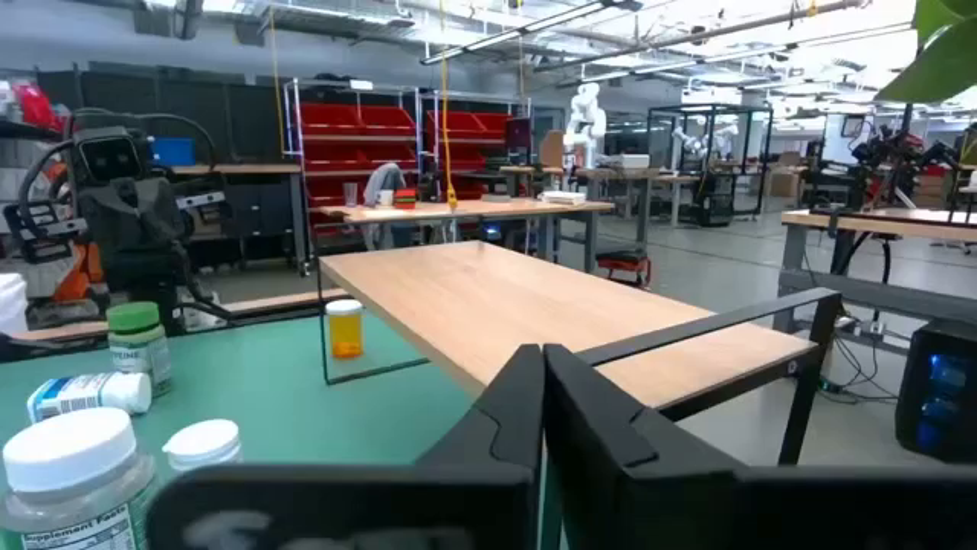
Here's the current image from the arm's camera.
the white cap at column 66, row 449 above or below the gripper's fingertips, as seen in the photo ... below
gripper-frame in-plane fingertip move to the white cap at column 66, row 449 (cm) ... left: 21.7, down: 10.6
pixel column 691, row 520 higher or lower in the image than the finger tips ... lower
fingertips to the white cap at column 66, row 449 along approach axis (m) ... 0.097
